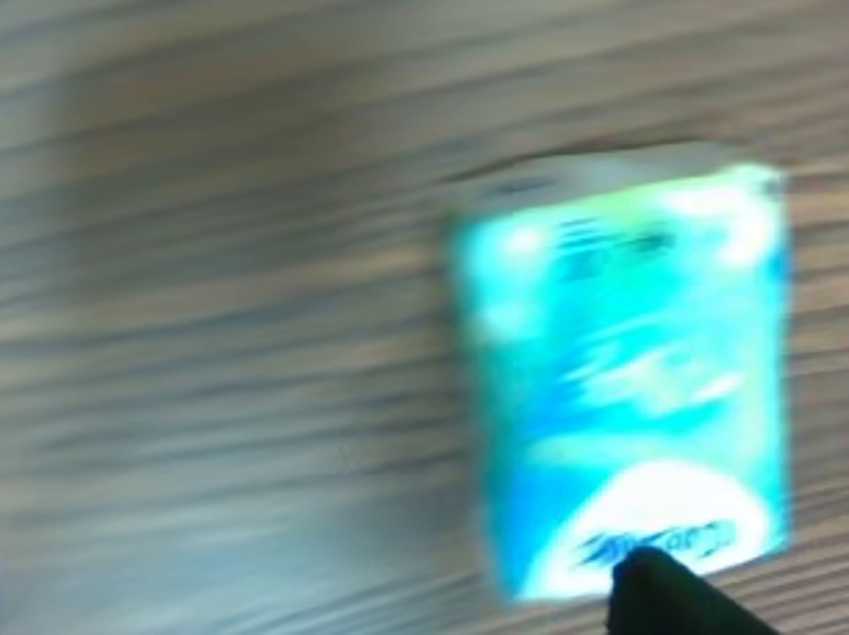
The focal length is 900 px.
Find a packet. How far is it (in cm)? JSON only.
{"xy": [617, 245], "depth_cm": 13.8}
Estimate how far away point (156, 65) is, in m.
0.150
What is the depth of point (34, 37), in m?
0.147
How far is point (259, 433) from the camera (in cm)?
17.2
